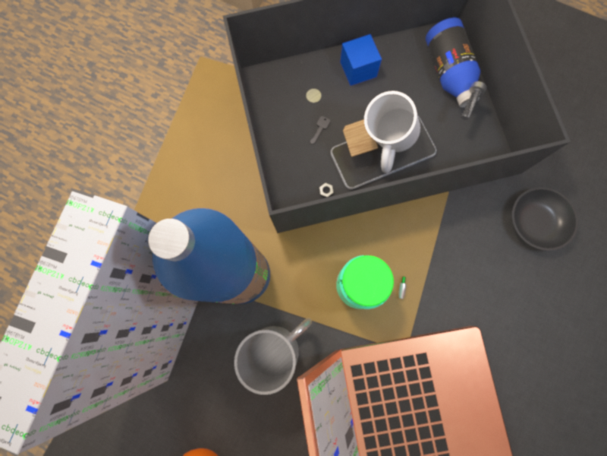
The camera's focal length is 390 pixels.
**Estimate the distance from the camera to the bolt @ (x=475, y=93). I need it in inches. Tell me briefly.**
22.7 in or so.

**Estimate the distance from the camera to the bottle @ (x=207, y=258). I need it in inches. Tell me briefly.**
12.7 in or so.

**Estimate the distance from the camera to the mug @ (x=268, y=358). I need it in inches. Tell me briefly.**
22.2 in or so.

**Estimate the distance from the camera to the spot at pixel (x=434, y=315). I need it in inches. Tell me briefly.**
22.7 in or so.

